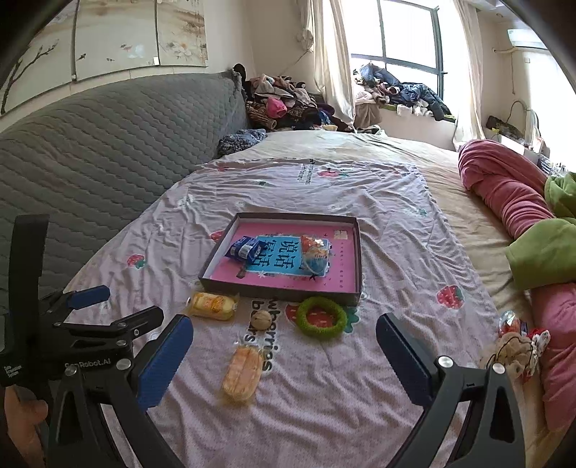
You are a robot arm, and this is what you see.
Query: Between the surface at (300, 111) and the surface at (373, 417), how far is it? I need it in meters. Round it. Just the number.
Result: 2.01
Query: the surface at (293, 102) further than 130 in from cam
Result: no
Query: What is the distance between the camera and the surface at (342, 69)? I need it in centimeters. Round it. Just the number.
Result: 175
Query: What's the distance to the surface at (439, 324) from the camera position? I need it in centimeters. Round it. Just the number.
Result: 30
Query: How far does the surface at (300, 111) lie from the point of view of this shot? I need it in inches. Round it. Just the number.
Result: 64
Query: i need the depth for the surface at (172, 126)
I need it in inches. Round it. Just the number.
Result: 34
